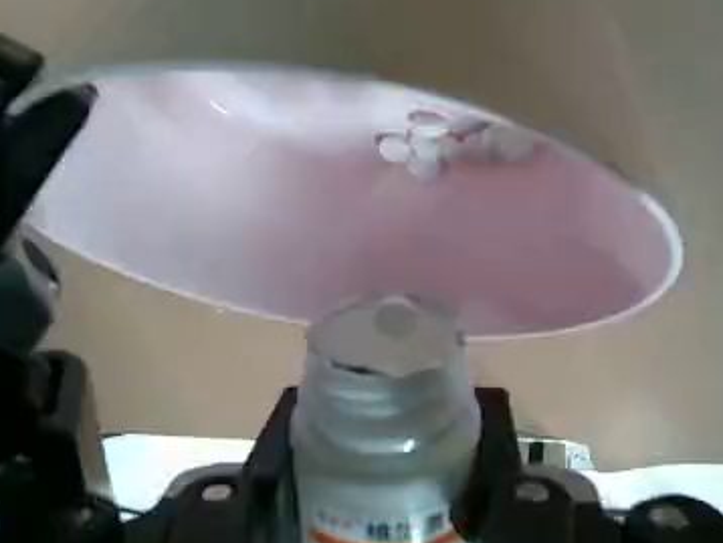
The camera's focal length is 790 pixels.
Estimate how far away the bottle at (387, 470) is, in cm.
12.3
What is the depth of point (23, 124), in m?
0.10
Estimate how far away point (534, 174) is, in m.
0.18
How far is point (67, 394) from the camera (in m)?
0.13
